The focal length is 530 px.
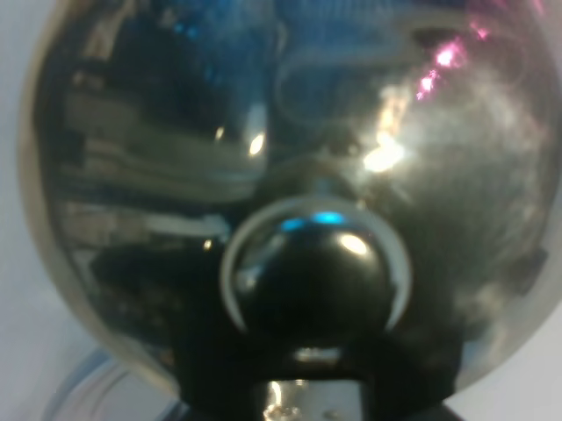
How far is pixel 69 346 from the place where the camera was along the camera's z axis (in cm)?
19.2

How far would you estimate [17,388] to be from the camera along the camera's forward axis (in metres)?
0.19

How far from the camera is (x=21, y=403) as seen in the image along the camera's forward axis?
7.47 inches

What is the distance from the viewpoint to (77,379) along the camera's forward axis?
0.664 ft

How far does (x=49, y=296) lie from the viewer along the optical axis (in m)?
0.18

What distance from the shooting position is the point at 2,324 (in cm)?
17.0

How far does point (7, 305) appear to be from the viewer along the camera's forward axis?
0.17 meters

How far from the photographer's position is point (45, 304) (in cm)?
18.0

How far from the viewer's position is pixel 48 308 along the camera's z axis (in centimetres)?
18.1
